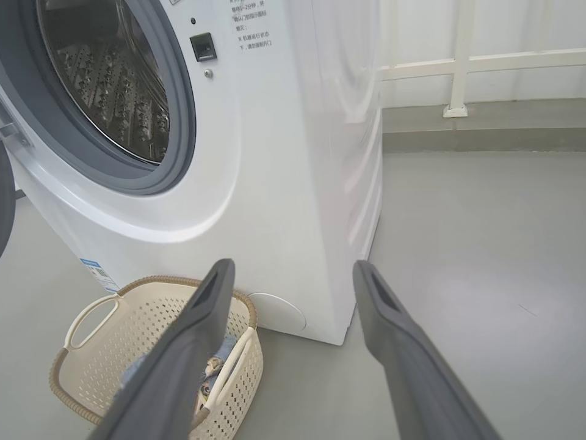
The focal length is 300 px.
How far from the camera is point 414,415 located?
6.1cm

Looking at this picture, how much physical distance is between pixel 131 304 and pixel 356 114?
50.9 centimetres

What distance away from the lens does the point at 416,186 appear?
34.94 inches

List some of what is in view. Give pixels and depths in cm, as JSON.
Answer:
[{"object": "basket", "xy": [95, 361], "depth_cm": 47.4}, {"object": "steel drum", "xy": [108, 80], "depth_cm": 61.9}, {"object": "white railing", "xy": [463, 61], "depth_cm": 97.4}]

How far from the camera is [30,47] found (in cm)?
43.9

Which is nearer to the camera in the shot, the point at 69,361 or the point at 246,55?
the point at 246,55

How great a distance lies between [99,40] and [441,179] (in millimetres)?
899

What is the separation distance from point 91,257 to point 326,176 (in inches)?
22.09

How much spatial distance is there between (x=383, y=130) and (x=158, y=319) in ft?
3.039

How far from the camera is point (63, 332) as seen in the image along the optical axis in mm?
666

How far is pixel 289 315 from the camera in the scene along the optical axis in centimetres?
48.3

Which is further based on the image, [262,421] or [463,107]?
[463,107]

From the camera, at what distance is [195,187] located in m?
0.412

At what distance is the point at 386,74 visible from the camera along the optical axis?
3.608ft

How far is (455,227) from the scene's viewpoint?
0.713m

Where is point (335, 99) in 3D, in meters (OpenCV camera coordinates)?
(0.047, -0.137, 0.354)

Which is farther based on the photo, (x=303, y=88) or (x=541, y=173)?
(x=541, y=173)

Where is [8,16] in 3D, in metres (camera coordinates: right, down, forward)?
(-0.386, -0.277, 0.391)
